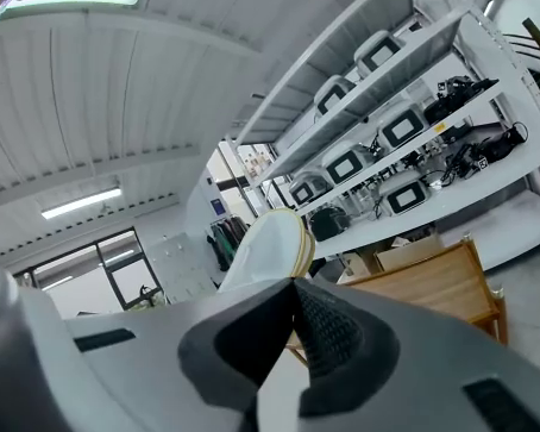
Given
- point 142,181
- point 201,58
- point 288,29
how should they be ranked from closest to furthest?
point 288,29, point 201,58, point 142,181

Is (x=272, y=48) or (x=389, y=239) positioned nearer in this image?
(x=389, y=239)

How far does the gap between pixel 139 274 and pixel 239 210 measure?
124.84 inches

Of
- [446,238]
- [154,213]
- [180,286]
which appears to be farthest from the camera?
[154,213]

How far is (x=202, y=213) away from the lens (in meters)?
4.592

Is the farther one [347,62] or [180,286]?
[180,286]

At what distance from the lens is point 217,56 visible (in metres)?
1.512

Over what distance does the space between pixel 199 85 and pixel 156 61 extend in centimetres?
62.4

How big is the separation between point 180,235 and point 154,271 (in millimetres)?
1106

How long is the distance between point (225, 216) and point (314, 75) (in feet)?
13.866

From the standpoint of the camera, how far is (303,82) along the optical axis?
1.167m

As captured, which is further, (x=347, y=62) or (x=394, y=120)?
(x=347, y=62)

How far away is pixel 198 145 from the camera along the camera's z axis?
9.743 ft

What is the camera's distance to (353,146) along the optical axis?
1.021 meters

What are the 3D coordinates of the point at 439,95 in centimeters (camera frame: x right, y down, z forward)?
(103.2, -72.1, 66.8)

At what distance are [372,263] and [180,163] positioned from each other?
3.440 metres

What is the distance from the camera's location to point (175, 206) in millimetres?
4270

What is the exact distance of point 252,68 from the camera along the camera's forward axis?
68.45 inches

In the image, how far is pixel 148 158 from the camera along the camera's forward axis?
239.9 cm

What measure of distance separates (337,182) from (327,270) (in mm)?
1343

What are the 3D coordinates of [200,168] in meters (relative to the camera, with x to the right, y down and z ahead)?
(-1.360, -0.889, 3.348)

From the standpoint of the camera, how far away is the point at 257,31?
4.552ft

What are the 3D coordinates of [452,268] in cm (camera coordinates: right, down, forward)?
(49.1, 16.5, 34.7)
